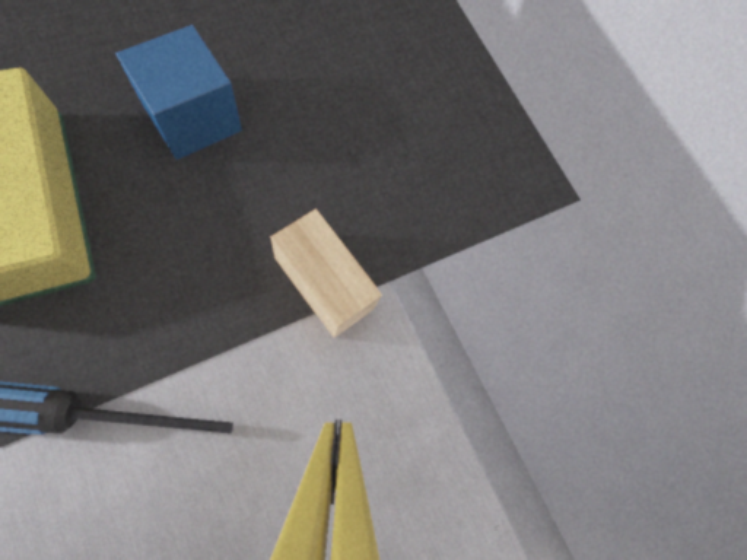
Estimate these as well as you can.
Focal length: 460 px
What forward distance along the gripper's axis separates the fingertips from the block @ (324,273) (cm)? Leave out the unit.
8.4
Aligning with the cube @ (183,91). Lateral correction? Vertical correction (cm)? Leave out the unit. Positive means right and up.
-8.6, +12.2
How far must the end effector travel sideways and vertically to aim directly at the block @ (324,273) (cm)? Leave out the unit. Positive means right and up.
-1.2, +3.4
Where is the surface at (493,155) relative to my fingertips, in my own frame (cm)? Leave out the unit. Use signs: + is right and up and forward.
+9.5, +8.5, +18.0
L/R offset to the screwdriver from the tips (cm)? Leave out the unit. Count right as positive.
-13.0
